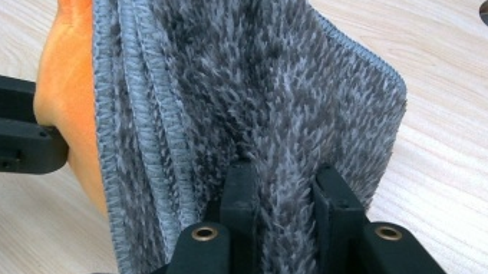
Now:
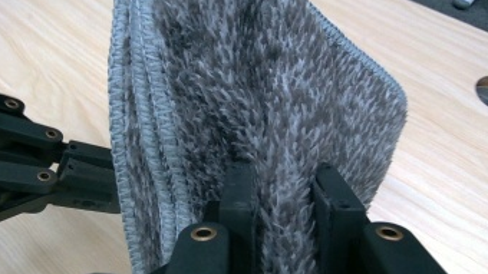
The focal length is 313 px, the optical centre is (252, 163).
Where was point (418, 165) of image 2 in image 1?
[416, 102]
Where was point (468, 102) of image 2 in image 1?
[471, 28]
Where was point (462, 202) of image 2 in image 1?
[469, 138]
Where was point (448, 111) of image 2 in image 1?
[448, 40]
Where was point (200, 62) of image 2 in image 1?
moved
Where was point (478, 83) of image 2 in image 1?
[483, 8]
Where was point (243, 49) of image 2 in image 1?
moved
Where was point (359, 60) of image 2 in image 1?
moved
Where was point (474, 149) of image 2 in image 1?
[480, 79]
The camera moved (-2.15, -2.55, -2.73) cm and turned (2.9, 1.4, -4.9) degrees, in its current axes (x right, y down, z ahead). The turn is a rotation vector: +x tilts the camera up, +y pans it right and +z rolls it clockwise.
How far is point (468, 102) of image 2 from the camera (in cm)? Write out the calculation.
In image 1: (471, 28)
Lens distortion: small
With the camera's turn undone = (471, 28) rotated by (-2.9, -1.4, 4.9) degrees = (466, 66)
Disparity in y = 66 - 102 = -36 px
Pixels from centre = 66 - 163 = -97 px
Depth = (focal length * move down - pixels from centre * move ahead) / disparity = (313 * (-2.55) - (-97) * (-2.73)) / (-36) = (-798.15 - 264.81) / (-36) = -1062.96 / (-36) = 29.5 cm
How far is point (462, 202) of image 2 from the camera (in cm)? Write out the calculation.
In image 1: (469, 138)
Lens distortion: small
With the camera's turn undone = (469, 138) rotated by (-2.9, -1.4, 4.9) degrees = (458, 172)
Disparity in y = 172 - 202 = -30 px
Pixels from centre = 172 - 163 = 9 px
Depth = (focal length * move down - pixels from centre * move ahead) / disparity = (313 * (-2.55) - 9 * (-2.73)) / (-30) = (-798.15 - (-24.57)) / (-30) = -773.58 / (-30) = 25.8 cm
